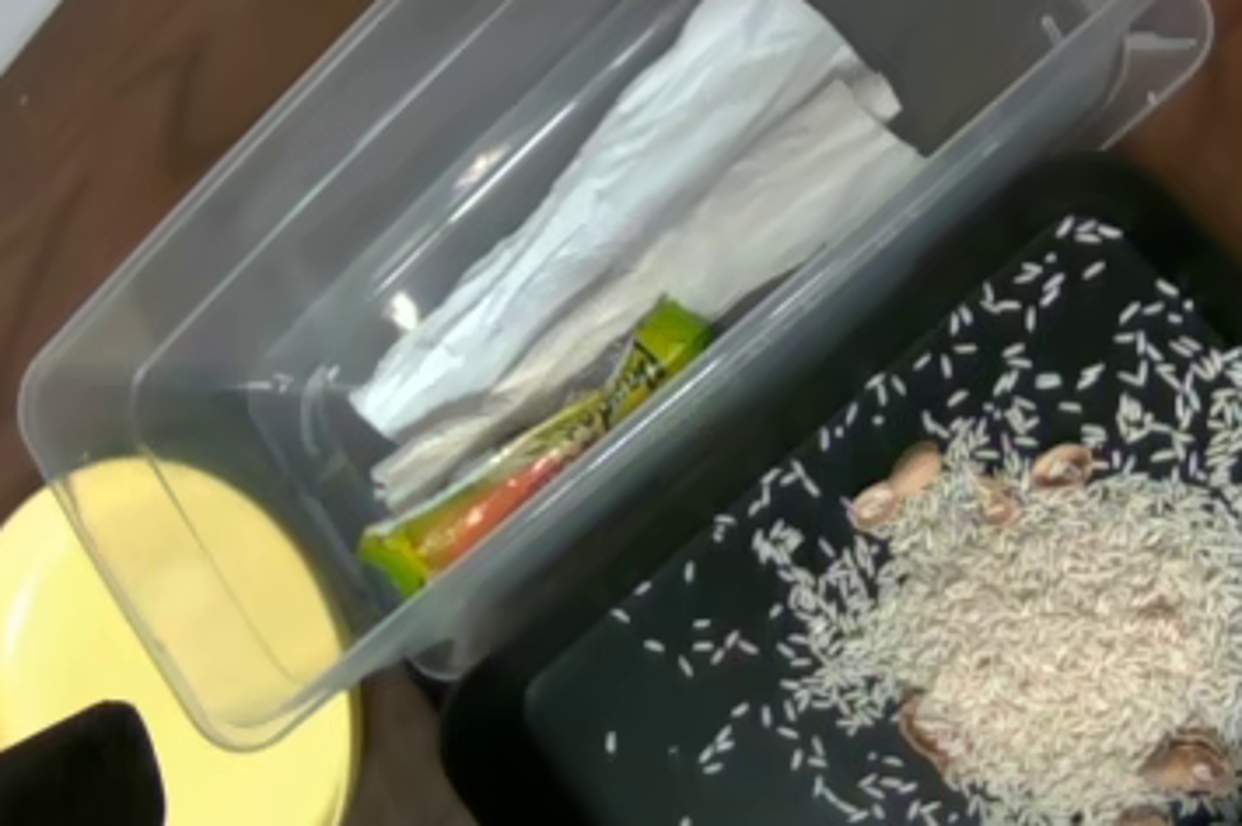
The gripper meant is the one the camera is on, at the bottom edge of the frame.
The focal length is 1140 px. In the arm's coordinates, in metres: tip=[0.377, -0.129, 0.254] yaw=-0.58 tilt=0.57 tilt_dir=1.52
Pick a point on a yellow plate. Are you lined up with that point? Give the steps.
Yellow plate: at (50, 656)
Where the gripper would land: (975, 561)
Error right in the picture ≈ -0.356 m
Error up in the picture ≈ -0.049 m
Picture right, in the arm's axes = (cos(yaw), sin(yaw)) = (cos(-0.58), sin(-0.58)) = (0.836, -0.548)
Picture up, in the arm's axes = (-sin(yaw), cos(yaw)) = (0.548, 0.836)
Move = error right * picture right + error up * picture up = -0.356 * (0.836, -0.548) + (-0.049) * (0.548, 0.836) = (-0.324, 0.154) m
Target = tip + move = (0.377, -0.129) + (-0.324, 0.154) = (0.053, 0.025) m
Distance to move = sqrt((-0.324)^2 + 0.154^2) = 0.359 m
Lined up (within 0.02 m)? 0.359 >= 0.02, so no
